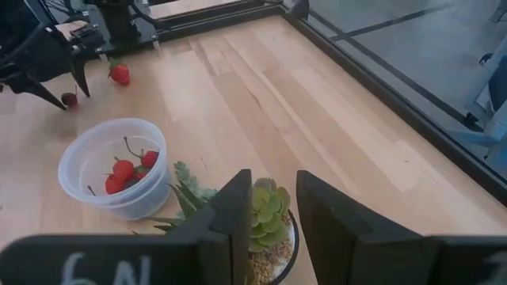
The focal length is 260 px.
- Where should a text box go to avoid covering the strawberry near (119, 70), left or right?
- right
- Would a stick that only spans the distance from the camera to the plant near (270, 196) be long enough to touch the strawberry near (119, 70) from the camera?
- no
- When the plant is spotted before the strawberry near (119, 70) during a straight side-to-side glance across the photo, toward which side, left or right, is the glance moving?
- left
